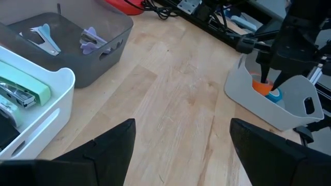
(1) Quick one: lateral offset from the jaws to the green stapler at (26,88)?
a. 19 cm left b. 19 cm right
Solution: a
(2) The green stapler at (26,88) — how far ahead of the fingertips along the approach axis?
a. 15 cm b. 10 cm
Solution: b
